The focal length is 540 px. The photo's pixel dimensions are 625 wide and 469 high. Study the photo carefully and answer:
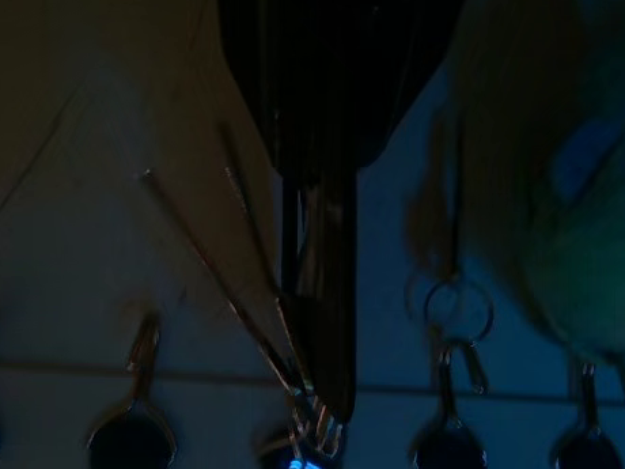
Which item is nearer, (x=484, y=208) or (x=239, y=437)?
(x=239, y=437)

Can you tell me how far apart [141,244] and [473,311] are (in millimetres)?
93

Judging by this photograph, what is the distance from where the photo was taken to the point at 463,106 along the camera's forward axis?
16.7cm

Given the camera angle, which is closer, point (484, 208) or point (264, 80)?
point (264, 80)

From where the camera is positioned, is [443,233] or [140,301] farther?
[443,233]

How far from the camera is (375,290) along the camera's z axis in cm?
14.9

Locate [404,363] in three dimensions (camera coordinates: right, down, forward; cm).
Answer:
(2.4, 3.5, 14.6)

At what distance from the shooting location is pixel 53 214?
0.439ft

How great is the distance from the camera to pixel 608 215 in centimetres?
12.1

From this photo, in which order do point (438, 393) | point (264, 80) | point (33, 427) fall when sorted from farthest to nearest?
point (438, 393), point (33, 427), point (264, 80)

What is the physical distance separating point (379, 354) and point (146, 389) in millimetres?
61

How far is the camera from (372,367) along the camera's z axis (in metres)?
0.14

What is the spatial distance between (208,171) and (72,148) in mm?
36

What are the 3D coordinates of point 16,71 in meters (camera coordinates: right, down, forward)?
(-0.080, -0.044, 0.140)

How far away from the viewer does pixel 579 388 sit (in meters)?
0.16

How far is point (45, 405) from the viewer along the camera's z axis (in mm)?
123

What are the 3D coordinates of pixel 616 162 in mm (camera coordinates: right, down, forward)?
(66, -16, 122)

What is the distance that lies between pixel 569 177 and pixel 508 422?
68mm

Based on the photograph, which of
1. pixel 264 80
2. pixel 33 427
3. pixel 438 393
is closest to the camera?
pixel 264 80

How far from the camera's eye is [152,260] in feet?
0.45

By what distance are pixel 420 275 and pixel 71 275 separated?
9.3cm

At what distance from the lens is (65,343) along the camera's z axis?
12.7cm

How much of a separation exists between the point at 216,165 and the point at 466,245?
7.5 centimetres
